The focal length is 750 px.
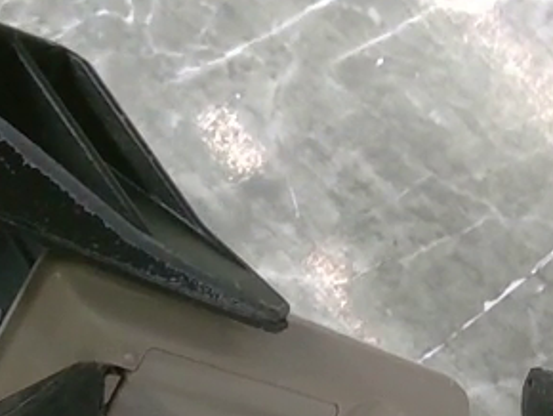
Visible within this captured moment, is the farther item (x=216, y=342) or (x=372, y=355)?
(x=372, y=355)

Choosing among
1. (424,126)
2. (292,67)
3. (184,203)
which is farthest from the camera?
(292,67)

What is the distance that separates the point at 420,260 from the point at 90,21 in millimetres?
232

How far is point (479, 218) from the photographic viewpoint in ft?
1.134

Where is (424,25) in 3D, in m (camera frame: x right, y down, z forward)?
(0.071, -0.087, 0.365)

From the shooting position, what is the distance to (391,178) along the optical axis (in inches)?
14.34

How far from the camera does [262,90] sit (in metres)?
0.396

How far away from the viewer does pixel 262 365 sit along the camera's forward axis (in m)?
0.169

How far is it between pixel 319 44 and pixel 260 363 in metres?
0.248

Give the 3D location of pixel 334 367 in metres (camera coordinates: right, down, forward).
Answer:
(0.014, 0.039, 0.180)

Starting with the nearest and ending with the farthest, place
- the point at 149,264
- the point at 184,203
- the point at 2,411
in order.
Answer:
1. the point at 2,411
2. the point at 149,264
3. the point at 184,203

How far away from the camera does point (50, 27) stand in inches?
17.82

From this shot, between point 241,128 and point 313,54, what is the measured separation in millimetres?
53

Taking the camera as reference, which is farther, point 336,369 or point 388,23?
point 388,23

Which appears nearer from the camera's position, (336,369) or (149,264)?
(149,264)

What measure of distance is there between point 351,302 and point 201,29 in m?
0.166

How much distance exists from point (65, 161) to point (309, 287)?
234 millimetres

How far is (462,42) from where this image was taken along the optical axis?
0.358 meters

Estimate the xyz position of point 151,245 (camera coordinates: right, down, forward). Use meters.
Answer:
(-0.023, 0.007, 0.145)

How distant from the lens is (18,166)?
0.129 m

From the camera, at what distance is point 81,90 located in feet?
0.585

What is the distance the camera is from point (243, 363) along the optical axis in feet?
0.546

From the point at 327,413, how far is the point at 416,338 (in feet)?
0.593
